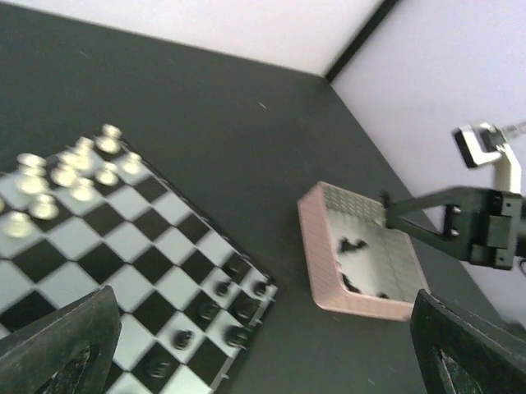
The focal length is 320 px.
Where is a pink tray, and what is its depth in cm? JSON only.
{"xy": [334, 213], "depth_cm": 52.5}
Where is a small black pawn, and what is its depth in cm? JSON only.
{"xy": [183, 336], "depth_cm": 27.4}
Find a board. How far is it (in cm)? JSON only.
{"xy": [140, 240], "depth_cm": 31.1}
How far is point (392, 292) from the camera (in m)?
0.487
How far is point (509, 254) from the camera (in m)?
0.261
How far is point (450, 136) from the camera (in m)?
0.696
